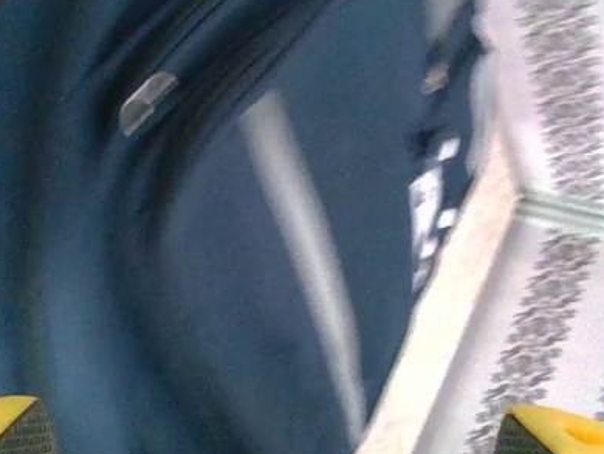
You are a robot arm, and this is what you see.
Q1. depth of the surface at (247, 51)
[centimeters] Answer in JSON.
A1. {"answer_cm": 19.5}

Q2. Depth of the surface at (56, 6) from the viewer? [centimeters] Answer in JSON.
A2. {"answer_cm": 18.9}

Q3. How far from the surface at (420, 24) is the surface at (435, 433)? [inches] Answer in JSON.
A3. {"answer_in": 26.8}

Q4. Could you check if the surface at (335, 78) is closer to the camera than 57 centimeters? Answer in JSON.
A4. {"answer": true}

